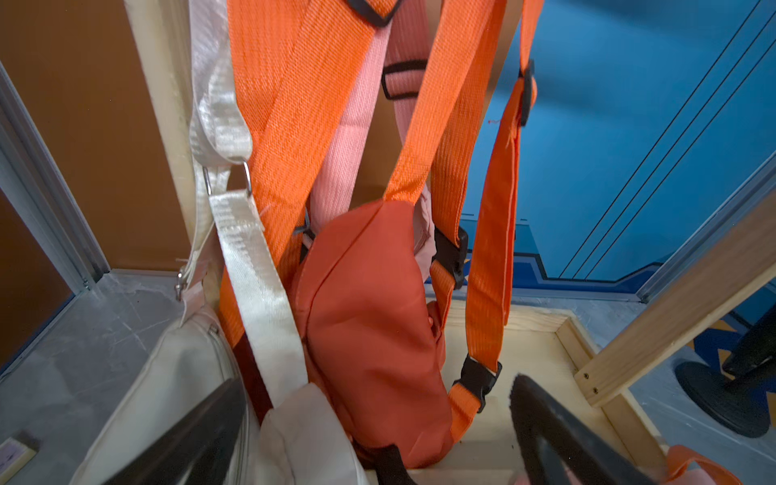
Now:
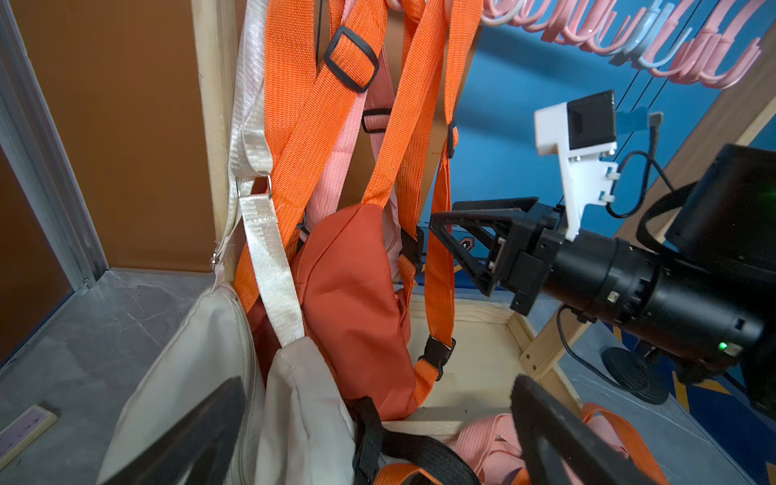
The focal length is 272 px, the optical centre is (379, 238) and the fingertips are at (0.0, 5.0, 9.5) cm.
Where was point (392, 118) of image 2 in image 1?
[429, 69]
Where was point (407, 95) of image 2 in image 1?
[455, 25]
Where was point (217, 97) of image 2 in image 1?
[160, 44]
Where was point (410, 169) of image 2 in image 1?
[453, 148]
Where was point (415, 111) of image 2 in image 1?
[466, 53]
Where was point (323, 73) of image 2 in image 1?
out of view
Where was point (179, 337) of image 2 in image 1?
[137, 389]
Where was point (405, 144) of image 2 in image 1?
[447, 109]
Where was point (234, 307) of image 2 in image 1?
[213, 343]
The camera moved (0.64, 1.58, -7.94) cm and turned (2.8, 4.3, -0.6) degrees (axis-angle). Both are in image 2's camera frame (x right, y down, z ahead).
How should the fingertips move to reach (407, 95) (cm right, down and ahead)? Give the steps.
Same point in image 1: (455, 25)
Lens distortion: small
Without the rotation = (455, 25) rotated by (-2.8, -4.3, 0.6) degrees = (433, 50)
Parallax in y = 50 - 95 = -45 px
Pixels from centre = 50 - 238 = -188 px
Depth = (focal length * move down - pixels from centre * move ahead) / parallax = (272 * 1.58 - (-188) * (-7.94)) / (-45) = (429.76 - 1492.72) / (-45) = -1062.96 / (-45) = 23.6 cm
Right of the camera: about 2.4 cm
Down from the camera: about -11.6 cm
Offset = (right, down, depth) - fingertips = (2.4, -11.6, 23.6) - (0.0, 5.0, 9.5) = (2.4, -16.6, 14.1) cm
Between the fingers? no
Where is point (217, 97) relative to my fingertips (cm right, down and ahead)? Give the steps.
Same point in image 1: (160, 44)
Lens distortion: small
Without the rotation = (160, 44) rotated by (-2.8, -4.3, 0.6) degrees = (135, 49)
Parallax in x = 135 - 217 = -82 px
Pixels from centre = 135 - 379 = -244 px
Depth = (focal length * move right - pixels from centre * move ahead) / parallax = (272 * 0.64 - (-244) * (-7.94)) / (-82) = (174.08 - 1937.36) / (-82) = -1763.28 / (-82) = 21.5 cm
Right of the camera: about -12.8 cm
Down from the camera: about -10.5 cm
Offset = (right, down, depth) - fingertips = (-12.8, -10.5, 21.5) - (0.0, 5.0, 9.5) = (-12.8, -15.5, 12.0) cm
Between the fingers? no
